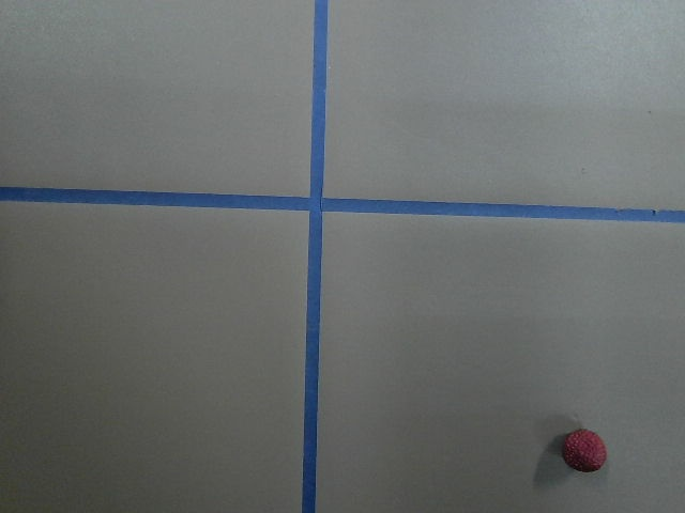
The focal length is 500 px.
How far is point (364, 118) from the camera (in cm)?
36.9
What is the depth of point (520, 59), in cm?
37.8
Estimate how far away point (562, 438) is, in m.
0.39
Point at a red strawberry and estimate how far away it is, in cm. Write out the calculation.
Pixel: (583, 446)
Opposite edges: (579, 469), (591, 431)
Apparent size = √((591 - 579)² + (469 - 431)²) = 40 px
True size ≈ 2.9 cm
Depth = focal length · true size / apparent size = 500 · 2.9 / 40 = 36.2 cm
